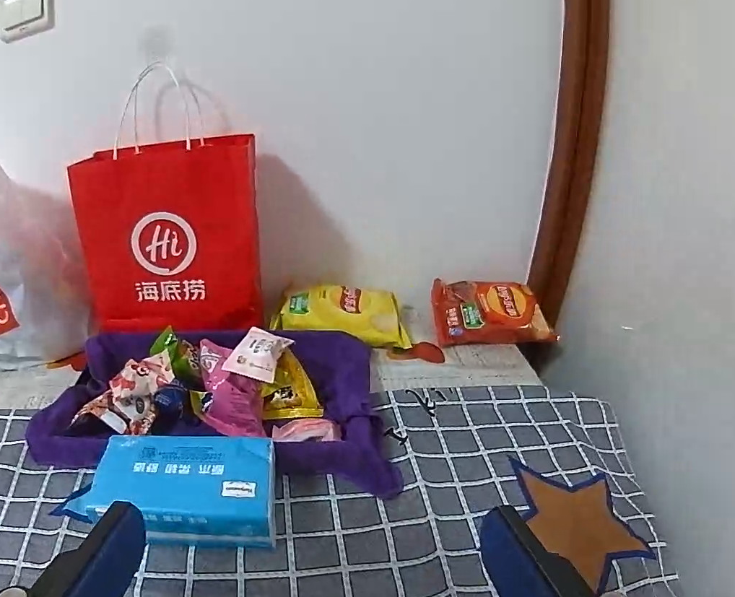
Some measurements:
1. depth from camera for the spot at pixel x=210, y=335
55.0 cm
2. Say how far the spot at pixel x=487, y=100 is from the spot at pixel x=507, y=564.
65.6 cm
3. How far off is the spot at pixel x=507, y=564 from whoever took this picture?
8.8 cm
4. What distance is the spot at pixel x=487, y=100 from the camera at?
61.3 cm
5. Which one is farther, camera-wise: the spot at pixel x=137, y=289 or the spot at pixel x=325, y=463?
the spot at pixel x=137, y=289
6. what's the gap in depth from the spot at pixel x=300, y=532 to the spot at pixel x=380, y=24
19.6 cm
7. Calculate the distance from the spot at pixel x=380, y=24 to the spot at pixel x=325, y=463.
56.2 cm
